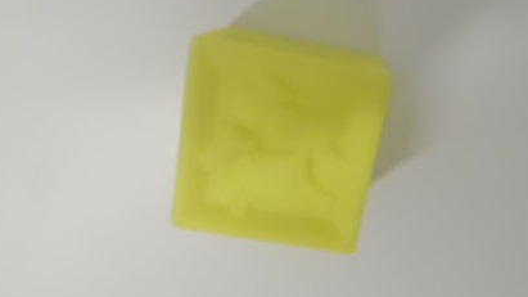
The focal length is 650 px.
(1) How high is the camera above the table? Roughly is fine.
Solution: 22 cm
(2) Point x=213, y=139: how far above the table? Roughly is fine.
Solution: 5 cm
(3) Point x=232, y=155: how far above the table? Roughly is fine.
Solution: 5 cm
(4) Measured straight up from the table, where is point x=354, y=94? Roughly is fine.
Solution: 5 cm
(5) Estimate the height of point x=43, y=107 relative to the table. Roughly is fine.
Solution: 0 cm
